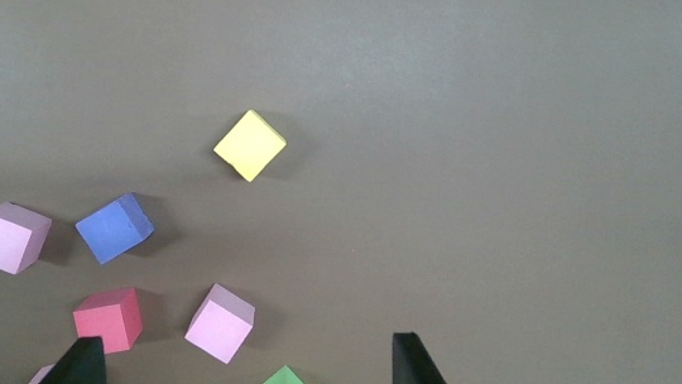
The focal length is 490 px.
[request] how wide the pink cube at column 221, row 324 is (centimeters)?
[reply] 7
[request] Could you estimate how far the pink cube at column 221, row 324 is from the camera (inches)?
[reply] 23
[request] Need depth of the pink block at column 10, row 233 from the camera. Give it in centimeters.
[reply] 58
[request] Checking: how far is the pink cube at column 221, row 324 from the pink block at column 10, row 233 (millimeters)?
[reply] 274
